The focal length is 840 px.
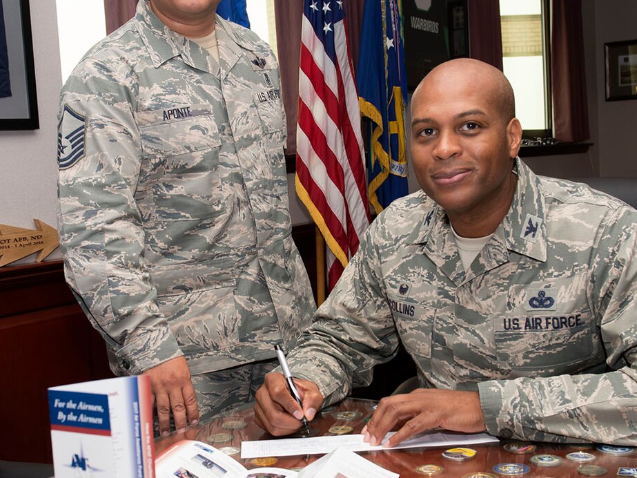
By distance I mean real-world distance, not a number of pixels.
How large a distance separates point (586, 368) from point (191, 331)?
2.75 feet

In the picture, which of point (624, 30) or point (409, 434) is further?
point (624, 30)

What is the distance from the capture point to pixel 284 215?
1960 millimetres

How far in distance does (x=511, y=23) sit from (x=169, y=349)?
5.03 m

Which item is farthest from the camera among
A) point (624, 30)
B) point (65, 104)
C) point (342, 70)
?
point (624, 30)

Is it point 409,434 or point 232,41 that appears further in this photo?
point 232,41

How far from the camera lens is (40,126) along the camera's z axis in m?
2.44

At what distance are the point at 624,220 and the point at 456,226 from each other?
11.5 inches

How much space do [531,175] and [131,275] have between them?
78cm

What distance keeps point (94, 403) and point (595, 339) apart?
3.19 ft

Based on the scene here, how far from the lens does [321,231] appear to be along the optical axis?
3245 millimetres

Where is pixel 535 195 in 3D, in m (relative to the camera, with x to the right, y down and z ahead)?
(0.38, -0.08, 1.46)

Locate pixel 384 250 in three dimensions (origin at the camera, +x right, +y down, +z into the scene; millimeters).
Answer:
(127, 22, 1604)

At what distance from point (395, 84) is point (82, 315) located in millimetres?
1887

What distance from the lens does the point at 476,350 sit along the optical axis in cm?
146

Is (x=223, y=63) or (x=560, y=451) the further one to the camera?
(x=223, y=63)

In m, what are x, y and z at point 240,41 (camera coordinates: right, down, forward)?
(-0.19, -0.47, 2.01)

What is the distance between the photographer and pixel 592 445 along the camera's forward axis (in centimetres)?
118

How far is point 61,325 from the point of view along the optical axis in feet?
8.09

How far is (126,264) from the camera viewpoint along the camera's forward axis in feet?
5.38

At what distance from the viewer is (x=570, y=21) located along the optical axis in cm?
629

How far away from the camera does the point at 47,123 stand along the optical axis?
2.46 m

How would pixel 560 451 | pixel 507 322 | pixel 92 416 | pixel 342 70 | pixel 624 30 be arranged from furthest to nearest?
1. pixel 624 30
2. pixel 342 70
3. pixel 507 322
4. pixel 560 451
5. pixel 92 416
